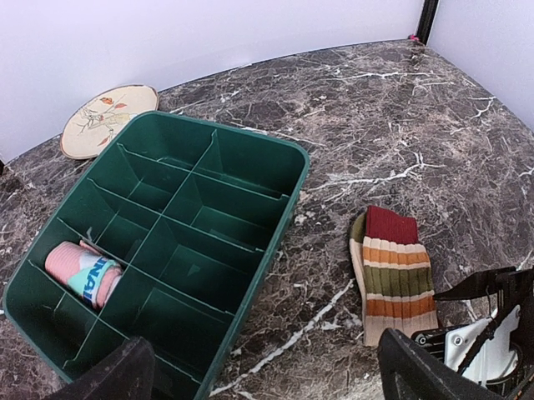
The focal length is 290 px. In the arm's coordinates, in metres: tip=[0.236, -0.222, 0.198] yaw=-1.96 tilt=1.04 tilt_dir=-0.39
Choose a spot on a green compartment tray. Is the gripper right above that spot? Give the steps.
Green compartment tray: at (188, 200)
Spot straight below the gripper: (267, 370)
Gap right in the picture ≈ -0.085 m
Gap up in the picture ≈ 0.177 m
Picture right, in the arm's axes = (cos(yaw), sin(yaw)) = (cos(-1.96), sin(-1.96)) = (-0.379, -0.925)
Picture up, in the arm's axes = (-sin(yaw), cos(yaw)) = (0.925, -0.379)
Move = gap right × picture right + gap up × picture up = -0.085 × (-0.379, -0.925) + 0.177 × (0.925, -0.379) = (0.196, 0.012) m
New position = tip + move = (0.236, -0.222) + (0.196, 0.012) = (0.432, -0.210) m
Distance to move = √(0.196² + 0.012²) = 0.196 m
Lined up (within 0.02 m)? 0.196 ≥ 0.02, so no
